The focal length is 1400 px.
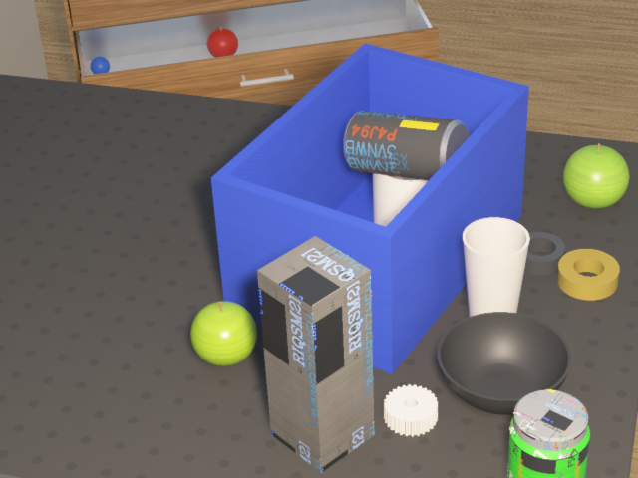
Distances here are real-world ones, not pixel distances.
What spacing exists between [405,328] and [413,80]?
0.312 meters

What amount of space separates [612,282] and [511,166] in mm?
165

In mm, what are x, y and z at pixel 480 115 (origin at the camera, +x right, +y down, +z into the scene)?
(176, -135, 1518)

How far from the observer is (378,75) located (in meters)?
1.564

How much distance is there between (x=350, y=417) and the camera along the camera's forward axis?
1.271 metres

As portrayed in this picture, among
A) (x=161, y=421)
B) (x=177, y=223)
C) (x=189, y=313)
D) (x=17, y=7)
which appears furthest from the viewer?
(x=17, y=7)

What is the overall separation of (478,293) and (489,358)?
0.212 feet

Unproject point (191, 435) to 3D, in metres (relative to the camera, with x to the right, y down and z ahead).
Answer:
(-0.120, 0.186, 1.323)

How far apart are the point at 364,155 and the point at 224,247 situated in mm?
183

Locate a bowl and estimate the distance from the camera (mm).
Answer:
[502,359], 1379 mm

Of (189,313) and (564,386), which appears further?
(189,313)

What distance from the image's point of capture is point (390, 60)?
1.543 meters

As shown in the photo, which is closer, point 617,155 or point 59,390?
point 59,390

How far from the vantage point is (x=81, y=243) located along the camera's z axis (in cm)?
157.1

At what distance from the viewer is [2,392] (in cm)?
138.1

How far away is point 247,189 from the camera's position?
4.416 feet

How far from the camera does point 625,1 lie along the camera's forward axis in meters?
3.923

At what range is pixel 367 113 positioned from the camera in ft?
4.888
